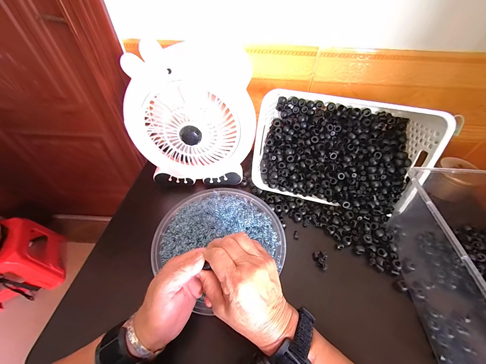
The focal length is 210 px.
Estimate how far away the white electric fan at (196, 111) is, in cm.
41.3
